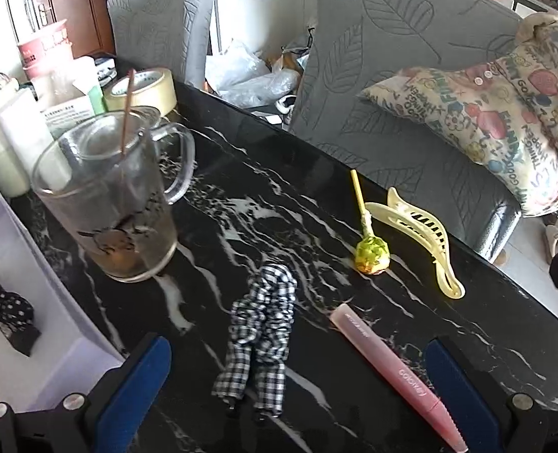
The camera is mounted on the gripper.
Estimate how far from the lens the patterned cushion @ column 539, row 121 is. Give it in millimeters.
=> 230 mm or so.
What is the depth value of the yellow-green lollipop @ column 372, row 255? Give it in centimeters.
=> Close to 20.8 cm.
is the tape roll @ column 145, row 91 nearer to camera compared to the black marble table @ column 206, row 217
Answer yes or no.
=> No.
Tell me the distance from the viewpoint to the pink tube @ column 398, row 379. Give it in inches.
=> Maybe 6.4 in.
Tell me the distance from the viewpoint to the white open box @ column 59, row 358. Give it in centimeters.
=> It's roughly 12.8 cm from the lens.
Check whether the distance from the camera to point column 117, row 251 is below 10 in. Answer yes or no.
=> Yes.
